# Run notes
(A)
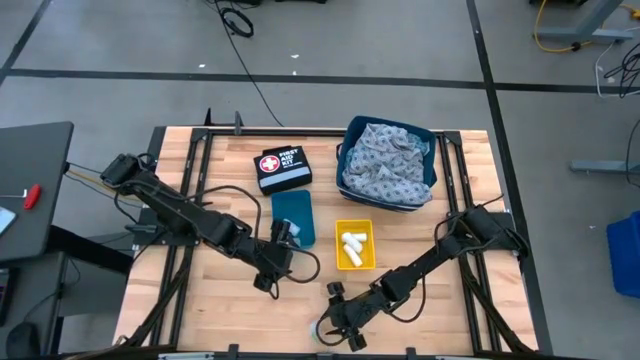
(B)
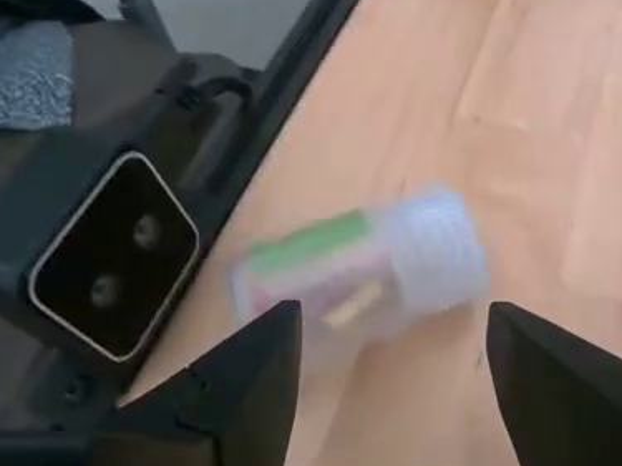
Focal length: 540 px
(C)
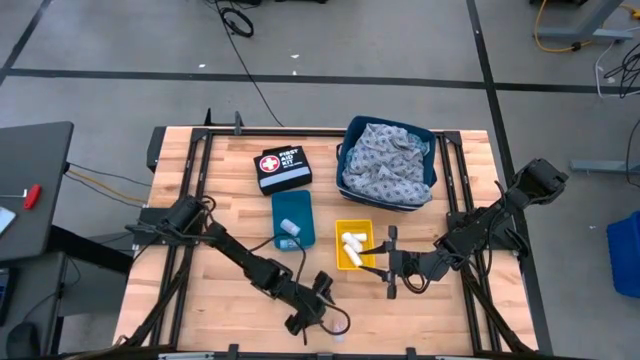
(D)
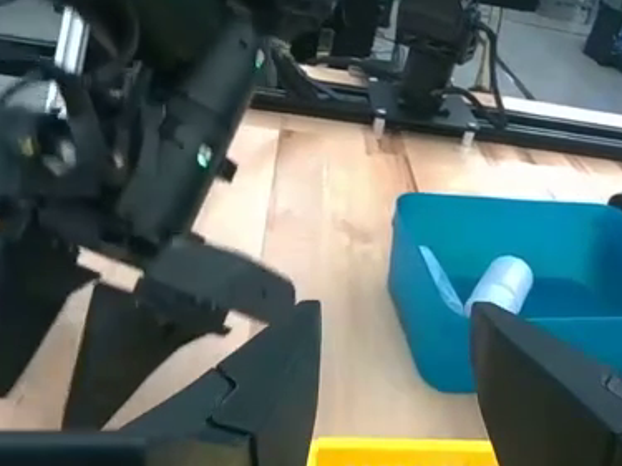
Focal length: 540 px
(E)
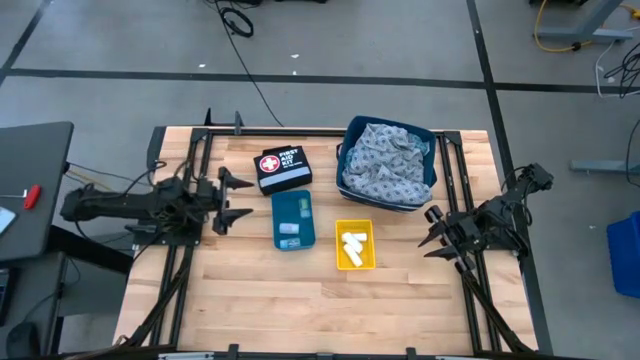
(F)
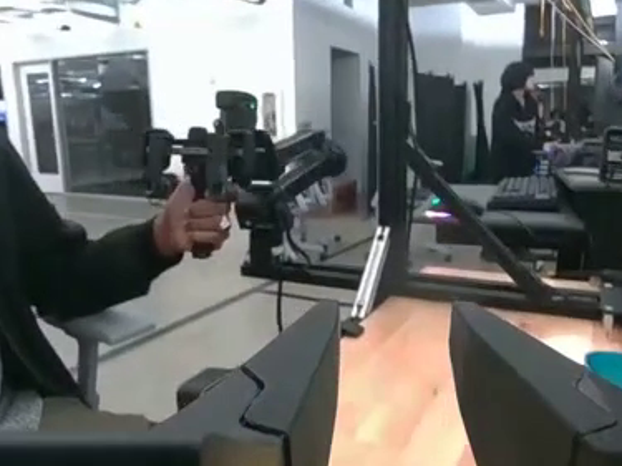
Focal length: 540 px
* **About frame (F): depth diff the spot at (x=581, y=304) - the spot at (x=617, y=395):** 0.639m
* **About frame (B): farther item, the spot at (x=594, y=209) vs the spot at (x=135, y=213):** the spot at (x=594, y=209)
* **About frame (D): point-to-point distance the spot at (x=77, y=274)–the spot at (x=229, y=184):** 0.215m
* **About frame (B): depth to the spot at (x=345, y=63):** 0.209m
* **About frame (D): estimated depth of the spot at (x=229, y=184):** 0.477m
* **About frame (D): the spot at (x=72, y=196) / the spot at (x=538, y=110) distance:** 0.666m
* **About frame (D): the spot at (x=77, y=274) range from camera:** 0.276m
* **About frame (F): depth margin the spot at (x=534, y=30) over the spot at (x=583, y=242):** 3.501m
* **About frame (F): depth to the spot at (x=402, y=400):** 0.518m
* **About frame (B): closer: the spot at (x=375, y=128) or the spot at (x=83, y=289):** the spot at (x=83, y=289)
